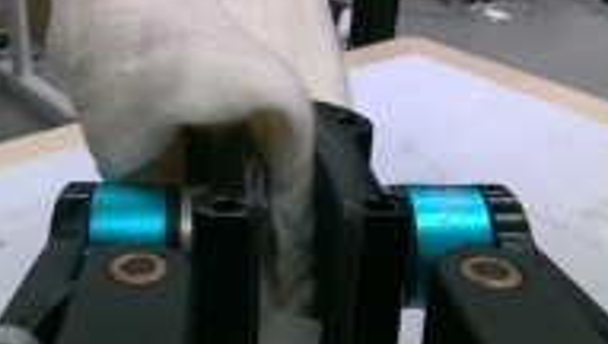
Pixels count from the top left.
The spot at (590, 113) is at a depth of 69.7 centimetres.
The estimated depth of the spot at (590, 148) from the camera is 61.5 centimetres.
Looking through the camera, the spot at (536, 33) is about 303.9 centimetres away.
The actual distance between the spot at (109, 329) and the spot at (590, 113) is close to 70.0 centimetres.
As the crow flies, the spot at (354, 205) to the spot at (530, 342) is 2.6 centimetres.
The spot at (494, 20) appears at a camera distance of 315.7 centimetres.
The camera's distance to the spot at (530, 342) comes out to 6.7 centimetres.
